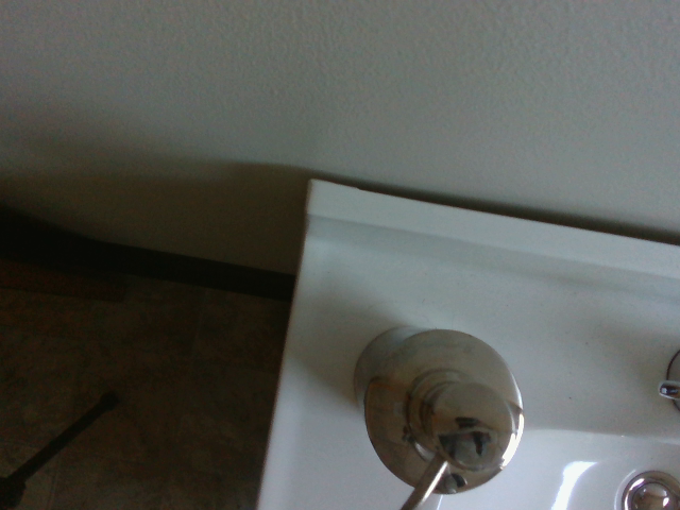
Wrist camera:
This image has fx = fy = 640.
Q: How far is the sanitizer near (444, 408) from me, looking through this camera? Report lengths in cm. A rough figure will do.
A: about 21 cm
Q: Distance of the spot at (31, 328) from the lens? Report lengths in cm. A rough figure will do.
A: about 125 cm
Q: Identify the one closer to the camera: the spot at (328, 292) or the spot at (294, 73).
A: the spot at (294, 73)
Q: For this image, determine the depth of the spot at (434, 437). Report lengths in cm. A rough figure will do.
A: about 21 cm
Q: Find the depth of the spot at (86, 356). Report lengths in cm. A rough figure will do.
A: about 125 cm
Q: Tell me the distance from the viewpoint to the spot at (231, 469). Report lengths in cm. A rough figure will do.
A: about 123 cm
